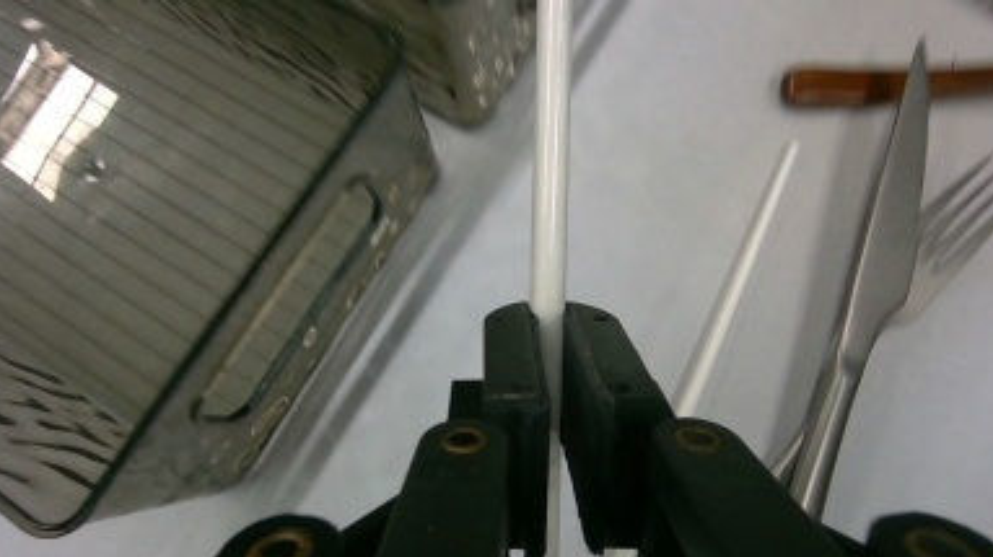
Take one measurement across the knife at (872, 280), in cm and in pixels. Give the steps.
Physical size ~ 1.9 cm
Edge pixels: (854, 275), (906, 290)
Size in pixels = sqrt((906 - 854)**2 + (290 - 275)**2) = 54 px
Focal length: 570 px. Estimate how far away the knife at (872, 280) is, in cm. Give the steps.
Depth = focal length * physical size / size in pixels = 570 * 1.9 / 54 = 20.1 cm
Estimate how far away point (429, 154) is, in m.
0.202
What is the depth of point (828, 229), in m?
0.212
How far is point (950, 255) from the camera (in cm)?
20.7
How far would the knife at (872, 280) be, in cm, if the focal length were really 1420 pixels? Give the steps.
Depth = focal length * physical size / size in pixels = 1420 * 1.9 / 54 = 50.0 cm
